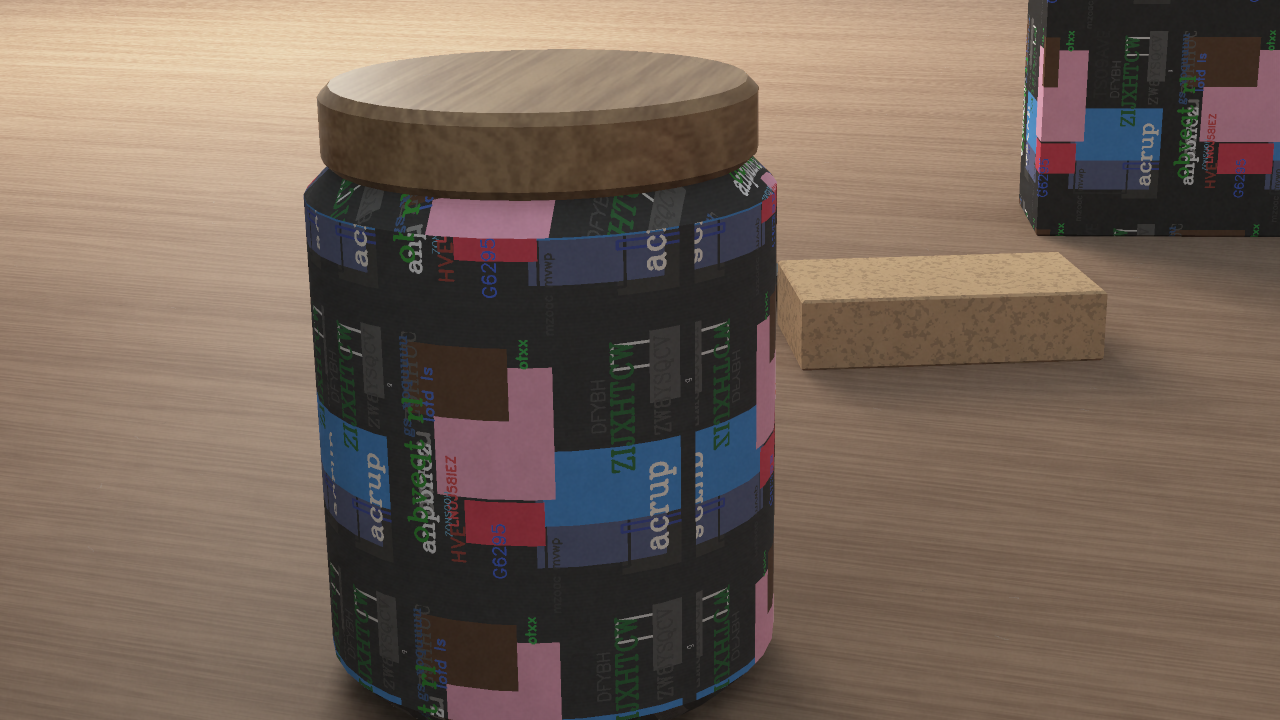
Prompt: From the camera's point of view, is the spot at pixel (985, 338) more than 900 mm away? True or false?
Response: false

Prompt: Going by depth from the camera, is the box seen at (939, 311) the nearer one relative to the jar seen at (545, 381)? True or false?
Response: false

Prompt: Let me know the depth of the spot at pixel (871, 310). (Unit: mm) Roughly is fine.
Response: 556 mm

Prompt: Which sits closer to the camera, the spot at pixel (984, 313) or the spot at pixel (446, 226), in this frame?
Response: the spot at pixel (446, 226)

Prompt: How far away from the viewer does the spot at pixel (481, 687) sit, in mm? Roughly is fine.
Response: 338 mm

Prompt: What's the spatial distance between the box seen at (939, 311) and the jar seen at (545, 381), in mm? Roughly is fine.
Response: 260 mm

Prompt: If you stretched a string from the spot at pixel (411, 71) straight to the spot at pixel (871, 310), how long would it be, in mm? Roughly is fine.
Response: 230 mm

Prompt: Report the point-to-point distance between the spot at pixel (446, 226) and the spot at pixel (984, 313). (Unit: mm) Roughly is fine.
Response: 278 mm

